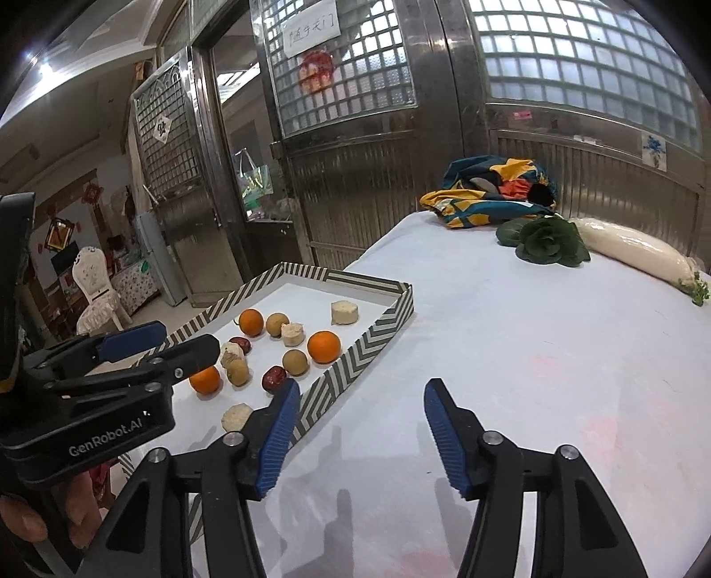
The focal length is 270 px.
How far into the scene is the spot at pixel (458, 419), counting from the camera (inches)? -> Maybe 3.4 in.
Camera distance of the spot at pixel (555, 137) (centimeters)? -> Around 41.3 cm.
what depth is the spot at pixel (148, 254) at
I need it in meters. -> Roughly 2.039 m.
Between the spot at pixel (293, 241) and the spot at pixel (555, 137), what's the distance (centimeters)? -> That's roughly 138.9 cm.
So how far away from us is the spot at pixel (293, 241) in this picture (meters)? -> About 1.517 m.
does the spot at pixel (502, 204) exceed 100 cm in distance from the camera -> No
